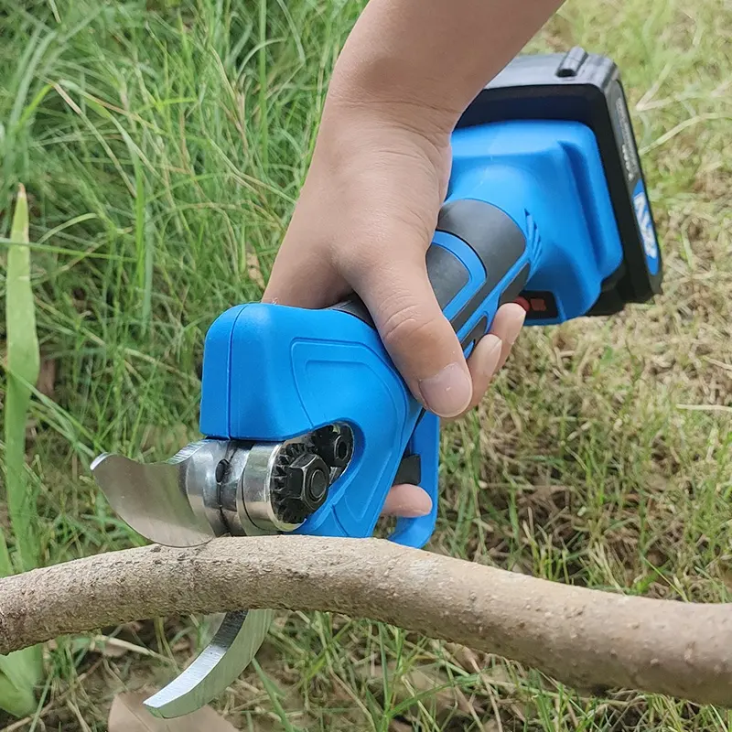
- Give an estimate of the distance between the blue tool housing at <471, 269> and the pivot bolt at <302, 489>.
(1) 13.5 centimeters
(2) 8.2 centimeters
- (1) 13.5 centimeters
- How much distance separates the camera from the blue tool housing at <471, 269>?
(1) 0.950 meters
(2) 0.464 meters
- (2) 0.464 meters
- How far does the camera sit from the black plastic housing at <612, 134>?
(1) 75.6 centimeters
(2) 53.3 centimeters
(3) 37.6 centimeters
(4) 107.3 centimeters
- (2) 53.3 centimeters
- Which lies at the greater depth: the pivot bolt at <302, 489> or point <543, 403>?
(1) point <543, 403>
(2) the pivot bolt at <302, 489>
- (1) point <543, 403>
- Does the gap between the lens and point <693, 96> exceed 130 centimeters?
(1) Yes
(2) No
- (2) No
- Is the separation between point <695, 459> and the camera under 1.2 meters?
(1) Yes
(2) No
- (1) Yes
